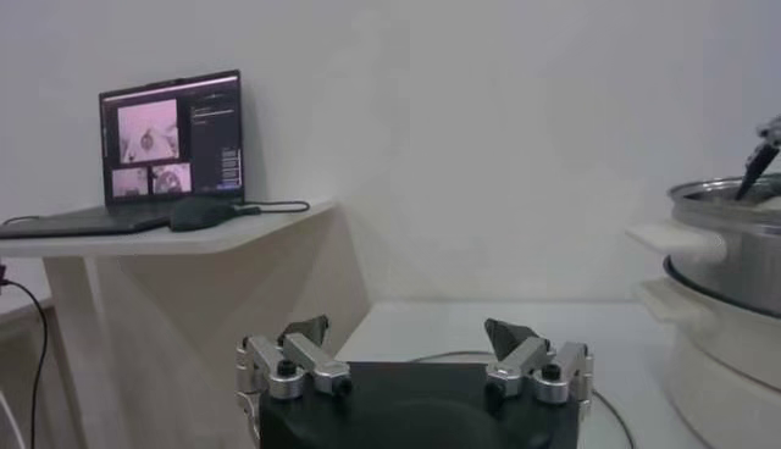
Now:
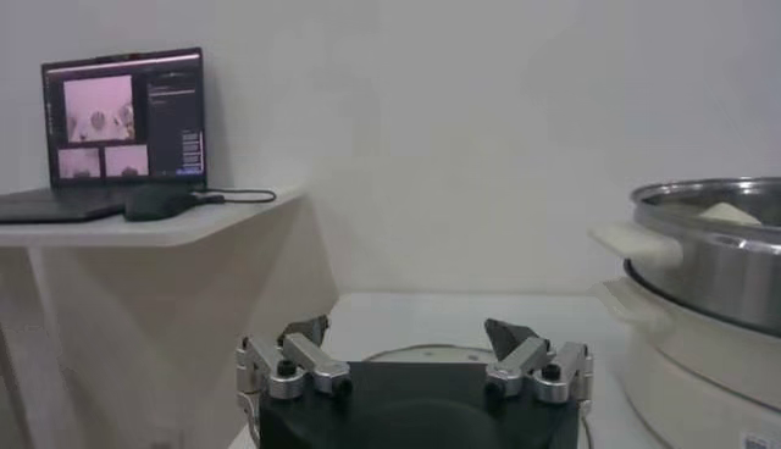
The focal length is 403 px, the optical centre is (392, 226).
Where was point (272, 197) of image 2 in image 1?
[306, 207]
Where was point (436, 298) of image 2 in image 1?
[469, 306]
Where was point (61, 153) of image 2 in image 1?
[114, 173]
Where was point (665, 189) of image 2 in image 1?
[706, 187]
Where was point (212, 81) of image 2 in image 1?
[249, 101]
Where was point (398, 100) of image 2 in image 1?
[426, 110]
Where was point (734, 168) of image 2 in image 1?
out of view
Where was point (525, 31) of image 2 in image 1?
[552, 35]
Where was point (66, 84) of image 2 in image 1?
[120, 110]
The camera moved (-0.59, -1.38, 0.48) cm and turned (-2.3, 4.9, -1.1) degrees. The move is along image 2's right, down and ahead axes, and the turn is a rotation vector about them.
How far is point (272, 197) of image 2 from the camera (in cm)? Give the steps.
Match in image 1: (306, 207)
Lens distortion: small
With the camera's turn undone = (306, 207) rotated by (2.3, -4.9, 1.1) degrees = (269, 188)
Disparity in y = 188 - 197 = -9 px, too small to triangulate
Estimated depth ≈ 59.8 cm
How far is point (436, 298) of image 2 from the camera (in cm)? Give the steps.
Match in image 1: (469, 306)
Lens distortion: small
With the camera's turn undone = (469, 306) rotated by (2.3, -4.9, 1.1) degrees = (432, 290)
Disparity in y = 290 - 298 = -8 px, too small to triangulate
Estimated depth ≈ 70.1 cm
